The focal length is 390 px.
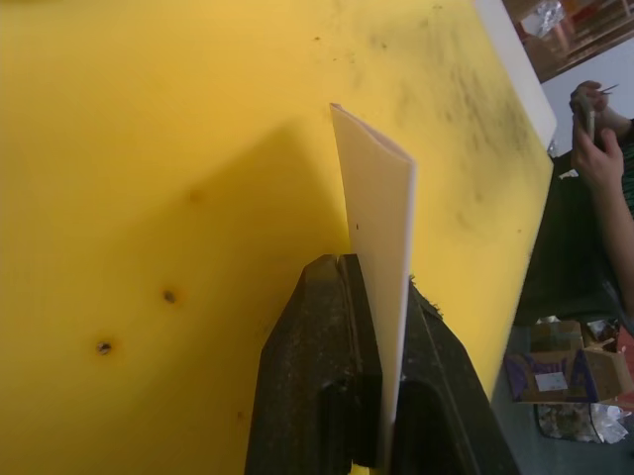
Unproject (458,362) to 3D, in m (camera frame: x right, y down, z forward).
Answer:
(0.023, 0.021, 0.065)

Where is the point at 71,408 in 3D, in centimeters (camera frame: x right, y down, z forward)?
(-4.1, 2.8, 6.4)

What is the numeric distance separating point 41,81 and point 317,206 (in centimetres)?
7.2

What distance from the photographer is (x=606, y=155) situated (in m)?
0.800

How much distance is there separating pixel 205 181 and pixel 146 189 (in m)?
0.015

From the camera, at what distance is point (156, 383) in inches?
2.87

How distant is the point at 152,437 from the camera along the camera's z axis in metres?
0.070

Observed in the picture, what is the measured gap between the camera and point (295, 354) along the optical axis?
0.063m

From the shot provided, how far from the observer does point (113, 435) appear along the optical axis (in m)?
0.067

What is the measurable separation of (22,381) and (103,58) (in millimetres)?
67

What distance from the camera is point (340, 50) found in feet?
0.513

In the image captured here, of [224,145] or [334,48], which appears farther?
[334,48]

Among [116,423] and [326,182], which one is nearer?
[116,423]

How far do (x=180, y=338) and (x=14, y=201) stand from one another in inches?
1.50

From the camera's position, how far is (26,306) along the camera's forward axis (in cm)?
6.3

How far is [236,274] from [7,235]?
43mm

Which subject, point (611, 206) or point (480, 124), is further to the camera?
point (611, 206)

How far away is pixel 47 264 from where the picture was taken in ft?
0.219

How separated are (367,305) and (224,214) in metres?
0.043

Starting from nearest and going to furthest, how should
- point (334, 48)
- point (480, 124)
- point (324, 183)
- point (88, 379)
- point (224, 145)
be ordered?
1. point (88, 379)
2. point (224, 145)
3. point (324, 183)
4. point (334, 48)
5. point (480, 124)

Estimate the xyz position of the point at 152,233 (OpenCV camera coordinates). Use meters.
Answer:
(-0.034, -0.001, 0.080)

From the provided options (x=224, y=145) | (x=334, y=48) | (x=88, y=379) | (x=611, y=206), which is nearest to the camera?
(x=88, y=379)

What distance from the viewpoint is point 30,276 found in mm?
65
